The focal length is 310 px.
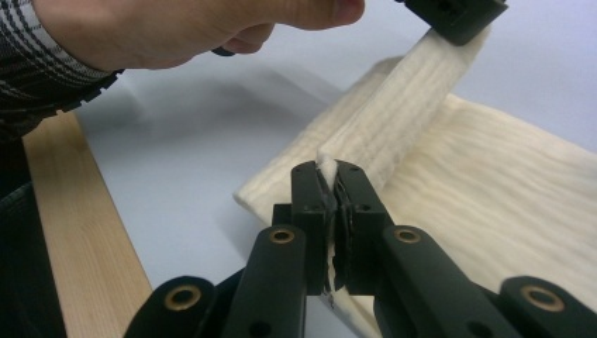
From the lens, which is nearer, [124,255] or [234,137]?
[124,255]

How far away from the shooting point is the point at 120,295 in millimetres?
164

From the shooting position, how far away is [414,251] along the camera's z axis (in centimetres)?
6.4

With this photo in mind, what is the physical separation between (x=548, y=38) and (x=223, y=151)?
0.850 feet

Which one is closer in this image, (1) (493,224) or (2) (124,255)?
(1) (493,224)

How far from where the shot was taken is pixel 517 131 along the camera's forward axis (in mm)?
180

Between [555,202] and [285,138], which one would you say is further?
[285,138]

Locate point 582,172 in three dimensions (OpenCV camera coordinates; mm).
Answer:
(149, 2, 160)

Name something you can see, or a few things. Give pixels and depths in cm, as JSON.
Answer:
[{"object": "cloth", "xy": [507, 211], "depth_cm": 15.2}]

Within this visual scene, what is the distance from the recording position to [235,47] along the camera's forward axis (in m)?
0.179

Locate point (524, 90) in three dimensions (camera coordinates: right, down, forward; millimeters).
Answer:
(150, -52, 201)

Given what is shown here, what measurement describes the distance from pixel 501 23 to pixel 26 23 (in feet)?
1.052

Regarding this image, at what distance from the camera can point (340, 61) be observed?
24.8 cm

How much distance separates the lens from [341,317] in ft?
0.418

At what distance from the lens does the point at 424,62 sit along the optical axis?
0.409 ft

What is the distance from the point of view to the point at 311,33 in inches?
10.99

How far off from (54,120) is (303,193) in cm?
26.5

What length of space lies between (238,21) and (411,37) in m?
0.176
